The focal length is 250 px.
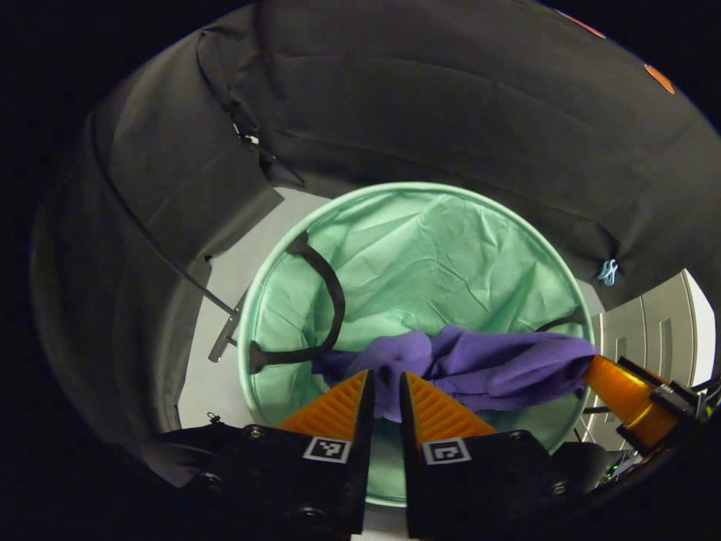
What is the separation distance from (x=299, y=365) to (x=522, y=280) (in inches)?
12.18

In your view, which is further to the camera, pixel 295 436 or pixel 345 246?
pixel 345 246

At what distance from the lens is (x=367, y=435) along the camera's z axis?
0.267 feet

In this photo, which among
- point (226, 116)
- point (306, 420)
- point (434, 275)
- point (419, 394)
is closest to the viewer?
point (306, 420)

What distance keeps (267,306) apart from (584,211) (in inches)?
32.99

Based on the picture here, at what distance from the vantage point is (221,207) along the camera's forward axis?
635mm

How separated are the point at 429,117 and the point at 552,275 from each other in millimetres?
503

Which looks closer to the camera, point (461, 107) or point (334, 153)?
point (461, 107)

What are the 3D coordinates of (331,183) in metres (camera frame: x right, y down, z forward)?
(-0.107, -0.338, 0.793)

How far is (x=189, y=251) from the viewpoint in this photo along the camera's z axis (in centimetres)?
60.3

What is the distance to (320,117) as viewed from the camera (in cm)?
54.4

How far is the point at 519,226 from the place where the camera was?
0.826ft

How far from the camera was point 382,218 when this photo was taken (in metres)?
0.271

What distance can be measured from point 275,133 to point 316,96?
8.19 inches

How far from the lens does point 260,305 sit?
18.2cm

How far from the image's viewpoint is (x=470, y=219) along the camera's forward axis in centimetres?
27.6

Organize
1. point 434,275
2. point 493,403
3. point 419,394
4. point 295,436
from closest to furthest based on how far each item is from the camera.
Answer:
1. point 295,436
2. point 419,394
3. point 493,403
4. point 434,275

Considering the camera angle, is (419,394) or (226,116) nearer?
(419,394)

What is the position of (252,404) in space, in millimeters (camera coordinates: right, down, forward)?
(-84, 110, 144)

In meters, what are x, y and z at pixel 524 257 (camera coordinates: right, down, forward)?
(0.217, -0.021, 0.273)

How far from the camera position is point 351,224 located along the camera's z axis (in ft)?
0.856

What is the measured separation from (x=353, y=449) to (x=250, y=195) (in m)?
0.799

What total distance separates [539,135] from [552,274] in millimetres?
465
